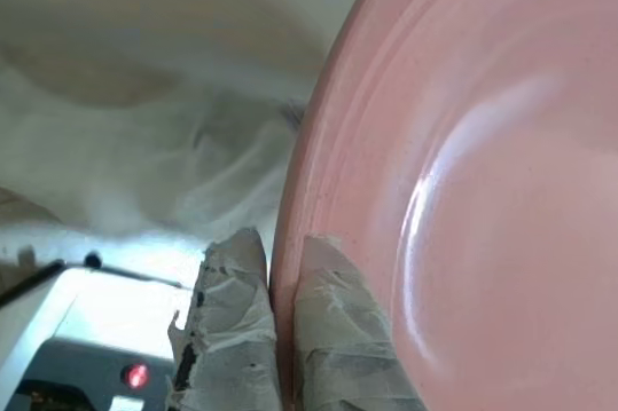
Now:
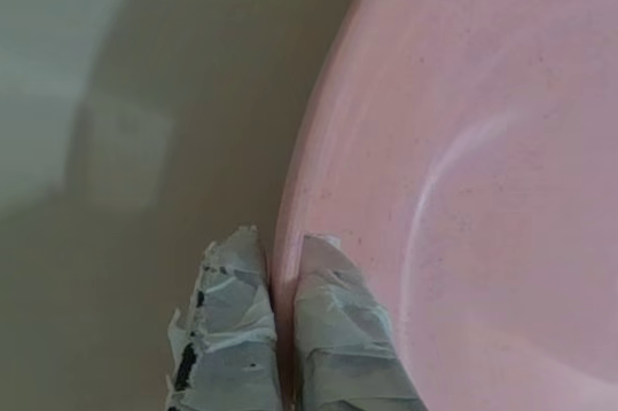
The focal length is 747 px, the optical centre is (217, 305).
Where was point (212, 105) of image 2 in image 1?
out of view
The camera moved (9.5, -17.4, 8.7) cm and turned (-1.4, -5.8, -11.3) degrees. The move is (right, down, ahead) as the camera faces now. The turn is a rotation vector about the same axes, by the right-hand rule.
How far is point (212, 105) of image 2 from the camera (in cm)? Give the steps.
Same point in image 1: out of view, so can't triangulate
Depth by eye: about 14.6 cm
